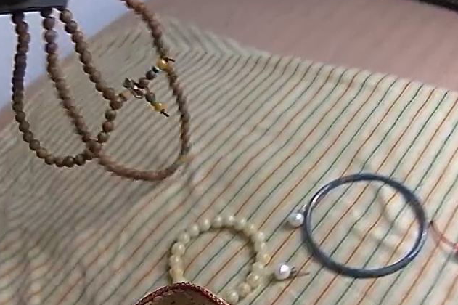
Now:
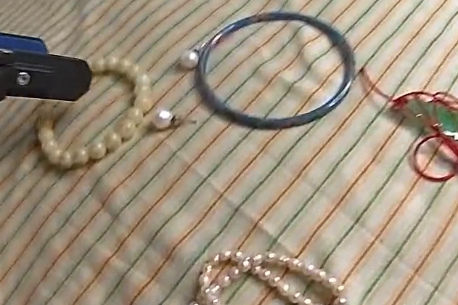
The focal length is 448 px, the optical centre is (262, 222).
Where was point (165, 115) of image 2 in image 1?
[285, 269]
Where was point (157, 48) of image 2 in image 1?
[265, 207]
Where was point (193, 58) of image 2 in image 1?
[299, 218]
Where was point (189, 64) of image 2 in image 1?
[295, 224]
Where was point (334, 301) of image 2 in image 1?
out of view
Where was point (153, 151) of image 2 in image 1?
[278, 298]
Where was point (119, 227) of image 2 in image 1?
out of view
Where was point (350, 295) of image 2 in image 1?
out of view
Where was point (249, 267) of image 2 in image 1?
out of view
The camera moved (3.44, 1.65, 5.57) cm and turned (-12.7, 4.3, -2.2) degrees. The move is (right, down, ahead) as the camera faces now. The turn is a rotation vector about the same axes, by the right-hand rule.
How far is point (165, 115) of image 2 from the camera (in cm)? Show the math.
In image 1: (285, 269)
Lens distortion: too large to triangulate
Depth by eye ~ 17.9 cm
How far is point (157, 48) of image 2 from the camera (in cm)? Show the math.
In image 1: (265, 207)
Lens distortion: too large to triangulate
Depth by eye ~ 20.0 cm
